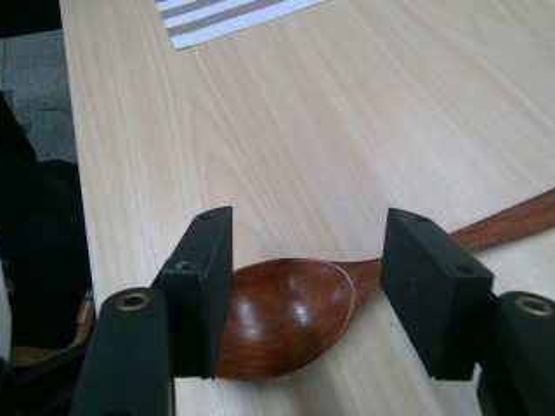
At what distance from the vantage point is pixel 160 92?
0.220 metres

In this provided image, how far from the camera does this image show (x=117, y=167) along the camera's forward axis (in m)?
0.194

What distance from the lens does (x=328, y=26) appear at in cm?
23.6

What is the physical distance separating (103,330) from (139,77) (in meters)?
0.203

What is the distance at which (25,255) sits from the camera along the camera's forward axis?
0.242 metres

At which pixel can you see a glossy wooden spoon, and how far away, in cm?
(295, 312), 13.7 cm

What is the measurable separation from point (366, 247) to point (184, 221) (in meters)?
0.082

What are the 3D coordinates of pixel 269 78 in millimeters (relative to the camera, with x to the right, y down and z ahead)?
(-5, -74, 217)

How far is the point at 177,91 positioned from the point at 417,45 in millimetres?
142

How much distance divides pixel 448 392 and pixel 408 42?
186mm

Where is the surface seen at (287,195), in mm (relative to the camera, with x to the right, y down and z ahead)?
(4, -6, 175)

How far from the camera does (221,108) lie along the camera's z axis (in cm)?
20.8

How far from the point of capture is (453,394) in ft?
0.422

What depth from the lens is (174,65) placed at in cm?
23.1

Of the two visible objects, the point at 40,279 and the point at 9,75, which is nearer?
the point at 40,279

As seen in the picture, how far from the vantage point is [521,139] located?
18.0 centimetres

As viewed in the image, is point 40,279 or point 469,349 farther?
point 40,279
